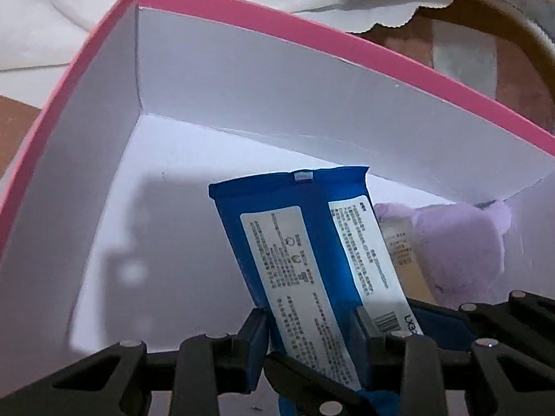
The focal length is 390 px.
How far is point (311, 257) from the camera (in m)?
0.16
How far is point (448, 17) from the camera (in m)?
0.26
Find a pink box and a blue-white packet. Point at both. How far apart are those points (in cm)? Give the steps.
Pink box: pixel (189, 90), depth: about 21.5 cm
Blue-white packet: pixel (303, 233), depth: about 16.7 cm
Gap in the image plane: about 10.7 cm
Depth gap = 21.5 - 16.7 = 4.8 cm
Distance = sqrt(gap in the image plane^2 + depth gap^2) = sqrt(10.7^2 + 4.8^2) = 11.7 cm
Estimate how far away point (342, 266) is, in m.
0.17
